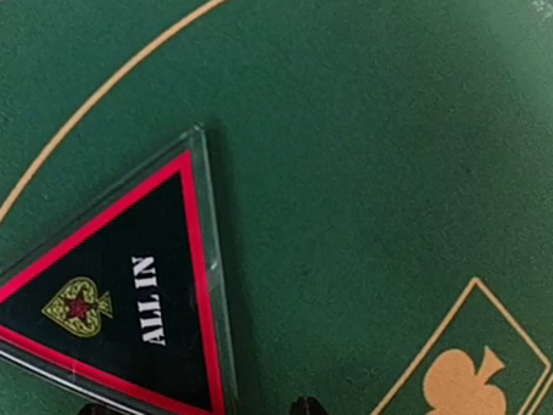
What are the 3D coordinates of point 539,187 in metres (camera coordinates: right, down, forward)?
(0.079, -0.005, 0.134)

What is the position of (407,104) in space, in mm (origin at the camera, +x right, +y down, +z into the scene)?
(34, -26, 124)

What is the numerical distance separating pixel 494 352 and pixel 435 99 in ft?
0.230

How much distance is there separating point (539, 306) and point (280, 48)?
0.103 metres

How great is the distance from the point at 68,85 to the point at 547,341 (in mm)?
148

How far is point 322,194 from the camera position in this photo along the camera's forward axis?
0.379ft

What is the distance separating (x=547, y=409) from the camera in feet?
0.423

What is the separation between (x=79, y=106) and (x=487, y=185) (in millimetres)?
107

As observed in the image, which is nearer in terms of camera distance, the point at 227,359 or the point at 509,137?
the point at 227,359

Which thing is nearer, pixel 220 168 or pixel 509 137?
pixel 220 168

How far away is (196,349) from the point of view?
0.331 ft

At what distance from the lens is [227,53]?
11.3 cm

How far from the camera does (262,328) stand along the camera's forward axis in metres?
0.109

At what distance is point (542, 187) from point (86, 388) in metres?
0.132

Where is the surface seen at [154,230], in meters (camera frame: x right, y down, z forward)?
(-0.025, 0.005, 0.101)

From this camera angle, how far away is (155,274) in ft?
0.329

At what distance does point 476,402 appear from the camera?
0.122 metres

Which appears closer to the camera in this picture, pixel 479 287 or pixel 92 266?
pixel 92 266

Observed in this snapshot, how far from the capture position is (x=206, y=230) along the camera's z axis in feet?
0.343

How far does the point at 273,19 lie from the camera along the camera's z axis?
0.385 feet
